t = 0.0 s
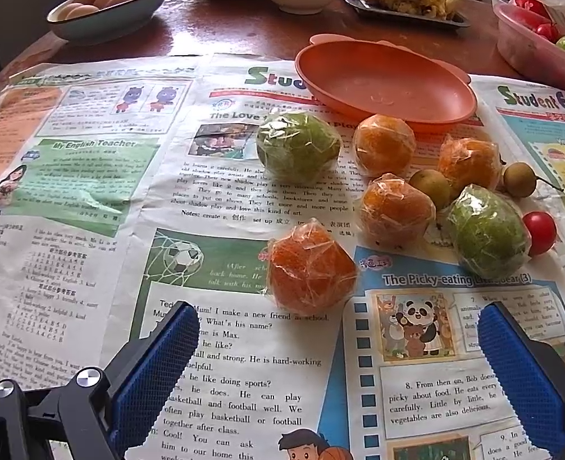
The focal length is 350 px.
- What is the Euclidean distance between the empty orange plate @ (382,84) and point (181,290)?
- 24.8 centimetres
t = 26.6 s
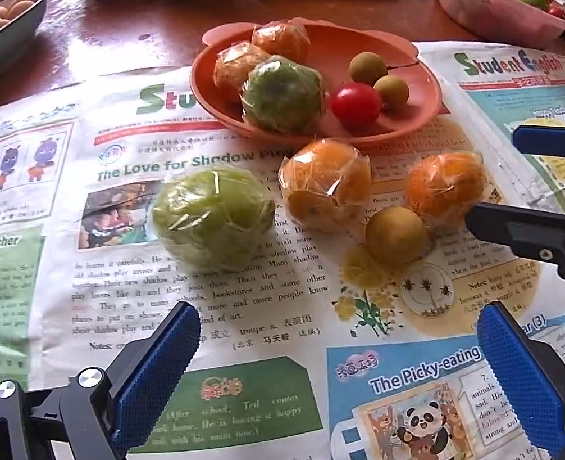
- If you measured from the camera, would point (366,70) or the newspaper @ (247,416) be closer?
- The newspaper @ (247,416)
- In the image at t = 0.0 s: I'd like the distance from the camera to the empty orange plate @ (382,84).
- 29.0 centimetres
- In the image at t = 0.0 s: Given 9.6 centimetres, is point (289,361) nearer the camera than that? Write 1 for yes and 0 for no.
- 0
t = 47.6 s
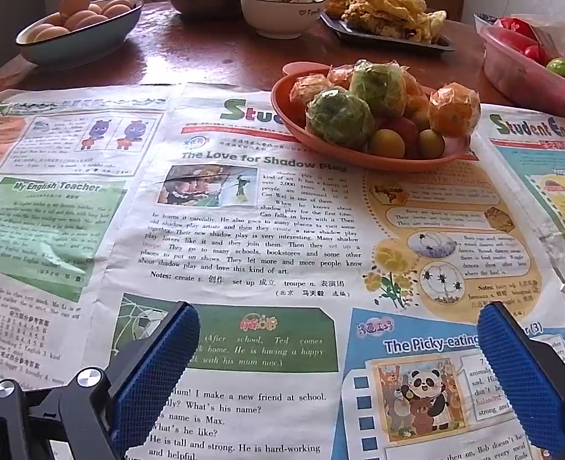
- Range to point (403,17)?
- 40.8 centimetres
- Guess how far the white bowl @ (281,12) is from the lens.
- 35.6 centimetres
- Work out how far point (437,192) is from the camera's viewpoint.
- 22.6 centimetres
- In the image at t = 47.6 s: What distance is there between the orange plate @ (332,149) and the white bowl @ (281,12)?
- 25.8 centimetres
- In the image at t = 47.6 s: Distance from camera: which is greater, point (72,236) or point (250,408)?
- Point (72,236)
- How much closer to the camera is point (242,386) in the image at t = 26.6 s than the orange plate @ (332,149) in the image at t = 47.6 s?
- 8.4 centimetres
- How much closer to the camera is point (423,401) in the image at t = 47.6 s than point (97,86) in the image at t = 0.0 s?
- 15.2 centimetres
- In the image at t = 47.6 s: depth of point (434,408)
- 13.0 centimetres
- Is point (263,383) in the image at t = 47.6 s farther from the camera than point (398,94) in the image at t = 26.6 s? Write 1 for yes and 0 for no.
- 0
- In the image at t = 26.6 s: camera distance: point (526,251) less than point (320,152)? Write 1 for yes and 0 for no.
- 1
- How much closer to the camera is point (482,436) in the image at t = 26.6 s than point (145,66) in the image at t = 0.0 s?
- 19.1 centimetres
